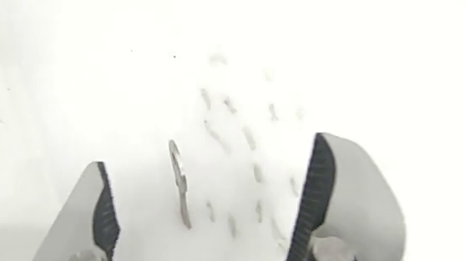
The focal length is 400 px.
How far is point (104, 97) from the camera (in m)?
0.150
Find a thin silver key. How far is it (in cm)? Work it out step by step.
Location: (179, 183)
Edge pixels: (173, 141), (189, 228)
Size in pixels = sqrt((189 - 173)^2 + (228 - 141)^2) = 88 px
Physical size ≈ 3.3 cm
Depth = focal length * physical size / size in pixels = 400 * 3.3 / 88 = 15.0 cm
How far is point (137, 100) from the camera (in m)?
0.152
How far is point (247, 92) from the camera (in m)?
0.159
